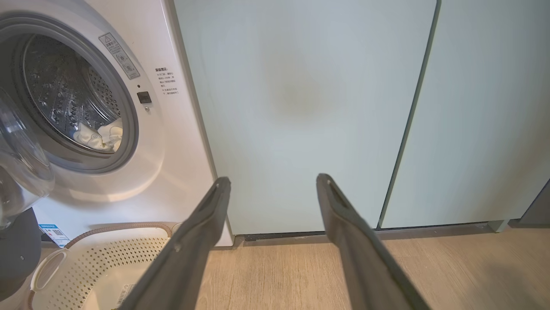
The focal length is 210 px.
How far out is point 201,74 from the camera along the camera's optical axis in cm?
36.8

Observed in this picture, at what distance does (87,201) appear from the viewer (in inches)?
21.51

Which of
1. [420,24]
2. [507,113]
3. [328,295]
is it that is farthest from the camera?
[328,295]

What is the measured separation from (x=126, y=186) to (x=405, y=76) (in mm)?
666

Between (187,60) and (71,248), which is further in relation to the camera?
(71,248)

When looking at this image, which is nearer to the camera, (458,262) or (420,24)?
(420,24)

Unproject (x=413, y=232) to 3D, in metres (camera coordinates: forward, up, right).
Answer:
(0.653, -0.244, 0.443)

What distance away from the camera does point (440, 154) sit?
0.464 meters

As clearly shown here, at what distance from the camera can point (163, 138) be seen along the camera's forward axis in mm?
451

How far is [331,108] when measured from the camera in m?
0.404

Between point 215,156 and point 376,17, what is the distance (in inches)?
15.27

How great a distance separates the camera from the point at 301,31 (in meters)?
0.334

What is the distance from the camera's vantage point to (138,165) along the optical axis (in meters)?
0.497

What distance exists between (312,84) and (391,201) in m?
0.377

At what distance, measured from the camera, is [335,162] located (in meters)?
0.471

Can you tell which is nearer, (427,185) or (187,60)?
(187,60)

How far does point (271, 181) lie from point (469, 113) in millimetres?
436

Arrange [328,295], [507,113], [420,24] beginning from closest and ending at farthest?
[420,24]
[507,113]
[328,295]

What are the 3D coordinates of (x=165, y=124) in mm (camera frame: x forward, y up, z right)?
(418, 61, -211)

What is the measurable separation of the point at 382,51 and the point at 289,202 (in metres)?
0.376

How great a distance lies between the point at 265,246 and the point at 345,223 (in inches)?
25.23

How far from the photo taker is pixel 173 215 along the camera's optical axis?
56.2 cm

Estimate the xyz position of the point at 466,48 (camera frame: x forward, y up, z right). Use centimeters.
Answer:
(34.9, 18.5, 34.0)
